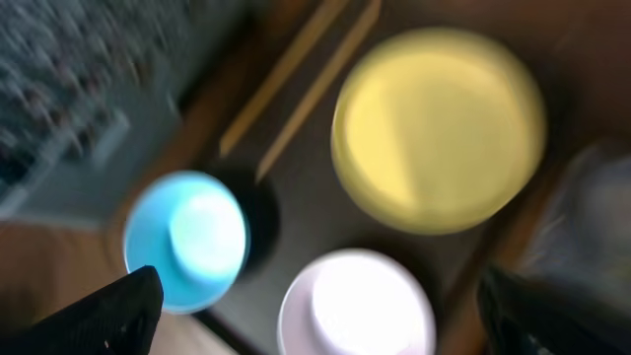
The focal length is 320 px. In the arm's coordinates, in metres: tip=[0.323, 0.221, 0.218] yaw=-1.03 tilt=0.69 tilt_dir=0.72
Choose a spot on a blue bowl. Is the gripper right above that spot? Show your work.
Blue bowl: at (187, 236)
Where the gripper would land: (345, 270)
Error right in the image ~ -0.164 m
Error up in the image ~ 0.031 m
Image right, in the arm's axes = (cos(yaw), sin(yaw)) = (cos(-1.03), sin(-1.03)) = (0.515, -0.857)
Image up, in the arm's axes = (-sin(yaw), cos(yaw)) = (0.857, 0.515)
Move = error right * image right + error up * image up = -0.164 * (0.515, -0.857) + 0.031 * (0.857, 0.515) = (-0.058, 0.157) m
Target = tip + move = (0.323, 0.221) + (-0.058, 0.157) = (0.265, 0.378) m
Distance to move = sqrt((-0.058)**2 + 0.157**2) = 0.167 m
Lined up (within 0.02 m)? 0.167 >= 0.02, so no
